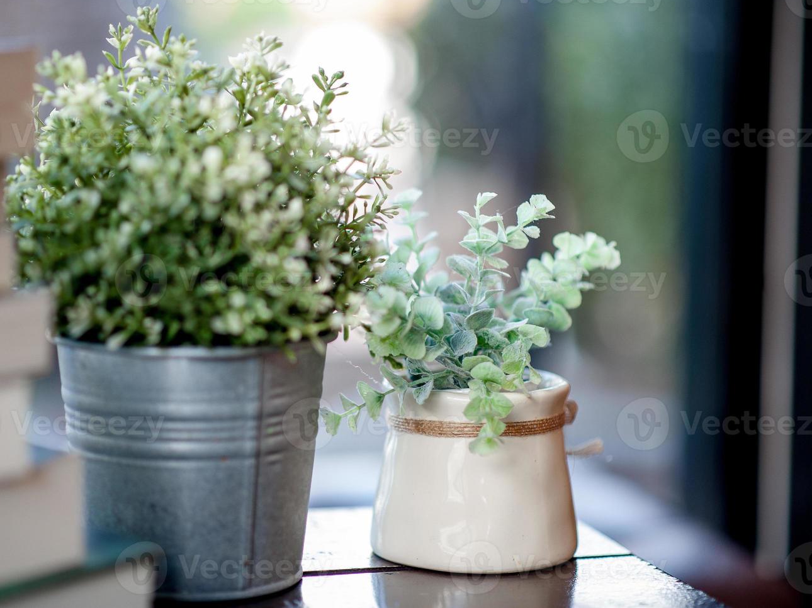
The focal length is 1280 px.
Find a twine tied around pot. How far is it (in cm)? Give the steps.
Position in the image: (475, 428)
Endpoints: (394, 428), (573, 421)
Size in pixels = sqrt((573 - 394)**2 + (428 - 421)**2) = 179 px
Actual size ~ 8.7 cm
Depth = focal length * actual size / size in pixels = 1280 * 8.7 / 179 = 62.2 cm
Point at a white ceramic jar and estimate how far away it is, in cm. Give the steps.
Position in the image: (477, 490)
Endpoints: (373, 518), (566, 464)
Size in pixels = sqrt((566 - 373)**2 + (518 - 464)**2) = 200 px
Actual size ~ 9.6 cm
Depth = focal length * actual size / size in pixels = 1280 * 9.6 / 200 = 61.4 cm
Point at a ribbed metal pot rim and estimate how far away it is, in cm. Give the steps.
Position in the image: (186, 349)
Endpoints: (47, 337), (330, 340)
Size in pixels = sqrt((330 - 47)**2 + (340 - 337)**2) = 283 px
Actual size ~ 12.1 cm
Depth = focal length * actual size / size in pixels = 1280 * 12.1 / 283 = 54.7 cm
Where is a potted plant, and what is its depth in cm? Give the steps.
Position in the image: (197, 290)
Endpoints: (155, 12), (216, 596)
Size in pixels = sqrt((216 - 155)**2 + (596 - 12)**2) = 587 px
Actual size ~ 25.6 cm
Depth = focal length * actual size / size in pixels = 1280 * 25.6 / 587 = 55.8 cm
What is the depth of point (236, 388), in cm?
55.4
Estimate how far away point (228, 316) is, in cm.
52.5
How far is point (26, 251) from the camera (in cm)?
55.5
